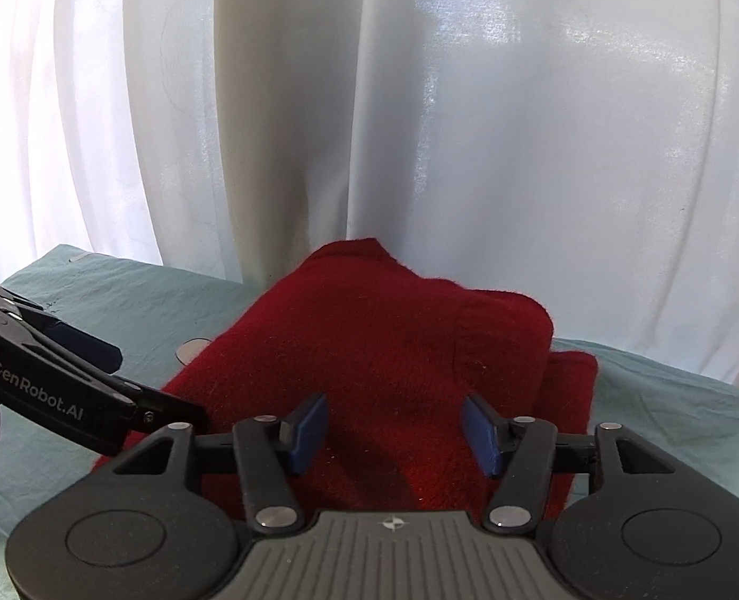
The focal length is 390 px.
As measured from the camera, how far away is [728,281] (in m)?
0.232

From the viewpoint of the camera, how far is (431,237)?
341 millimetres

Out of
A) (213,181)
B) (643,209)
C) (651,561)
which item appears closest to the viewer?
(651,561)

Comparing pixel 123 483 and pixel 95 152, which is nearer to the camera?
pixel 123 483

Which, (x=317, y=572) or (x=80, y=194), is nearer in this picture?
(x=317, y=572)

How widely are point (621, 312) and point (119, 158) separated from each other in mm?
663

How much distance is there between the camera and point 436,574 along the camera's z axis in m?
0.043

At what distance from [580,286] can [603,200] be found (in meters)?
0.081

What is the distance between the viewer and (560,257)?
299 millimetres

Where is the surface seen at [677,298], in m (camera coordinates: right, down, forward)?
(0.269, -0.002, 0.264)

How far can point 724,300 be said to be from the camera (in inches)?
9.50

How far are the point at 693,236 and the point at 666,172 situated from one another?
0.200 feet

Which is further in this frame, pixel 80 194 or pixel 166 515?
pixel 80 194

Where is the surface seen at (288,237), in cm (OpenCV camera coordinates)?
(-8.4, -6.4, 39.4)

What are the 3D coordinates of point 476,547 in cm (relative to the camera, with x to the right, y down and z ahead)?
(1.5, 3.6, 4.7)

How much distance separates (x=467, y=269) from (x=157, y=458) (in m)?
0.308

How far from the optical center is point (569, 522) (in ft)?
0.158

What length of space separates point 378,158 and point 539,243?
15.8cm

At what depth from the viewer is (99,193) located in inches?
19.90

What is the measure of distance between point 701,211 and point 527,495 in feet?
0.999

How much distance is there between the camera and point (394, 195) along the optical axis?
0.337m

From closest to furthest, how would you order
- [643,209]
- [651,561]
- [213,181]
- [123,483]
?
[651,561]
[123,483]
[643,209]
[213,181]

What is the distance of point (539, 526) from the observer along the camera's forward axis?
5.1cm
